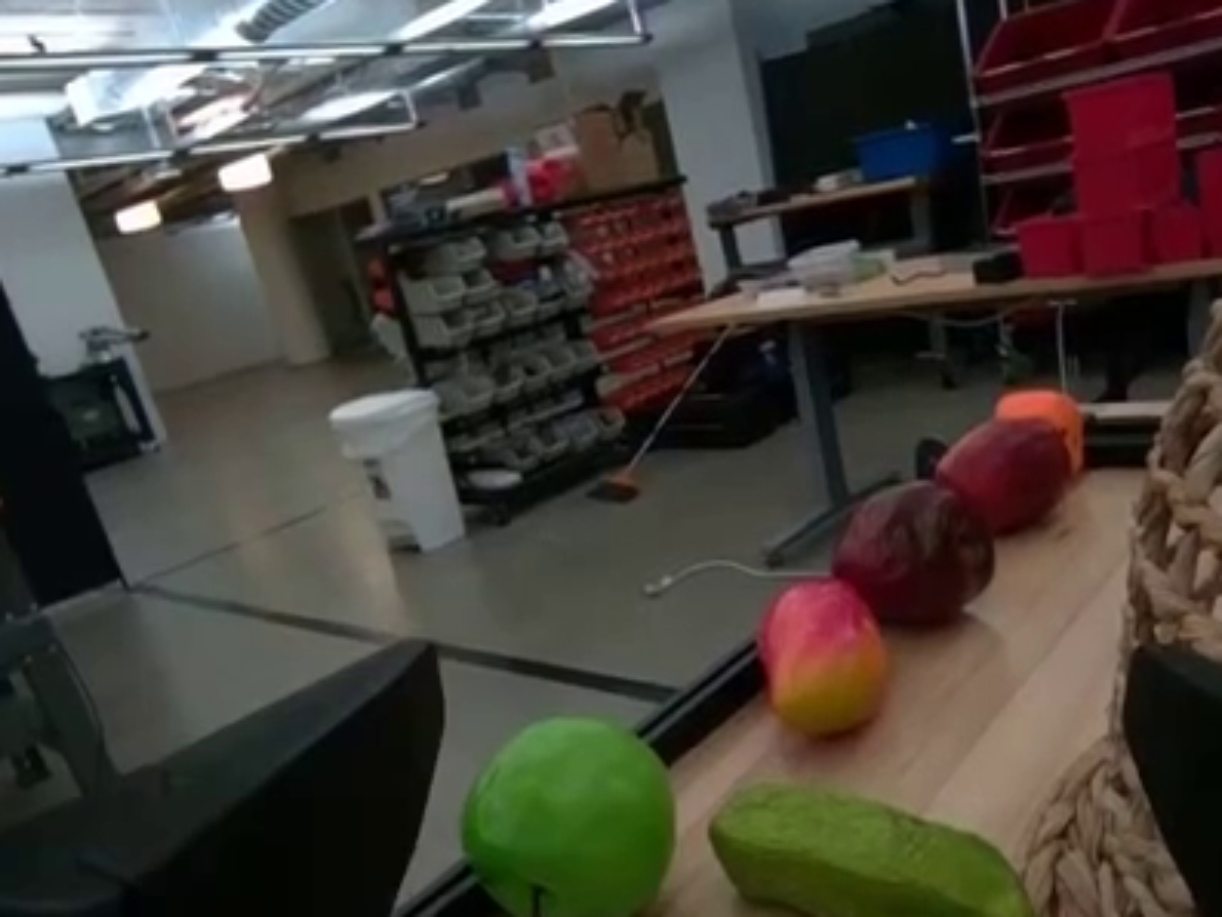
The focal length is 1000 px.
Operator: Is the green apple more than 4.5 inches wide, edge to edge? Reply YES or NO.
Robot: NO.
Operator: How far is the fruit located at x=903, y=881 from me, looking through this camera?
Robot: About 13.1 inches.
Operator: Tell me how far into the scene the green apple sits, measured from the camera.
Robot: About 14.3 inches.
